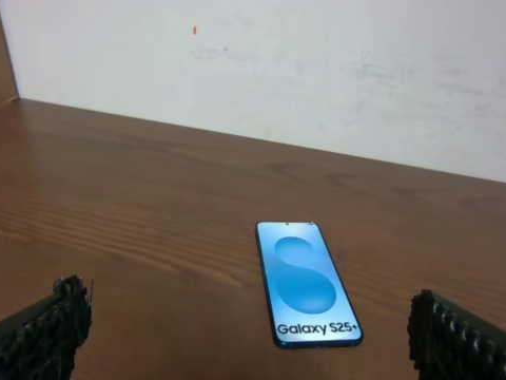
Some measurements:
[INFO] measured depth of the phone near <313, 318>: 29.0cm.
[INFO] offset from gripper axis to the phone near <313, 318>: 5.5cm right, 15.2cm down.
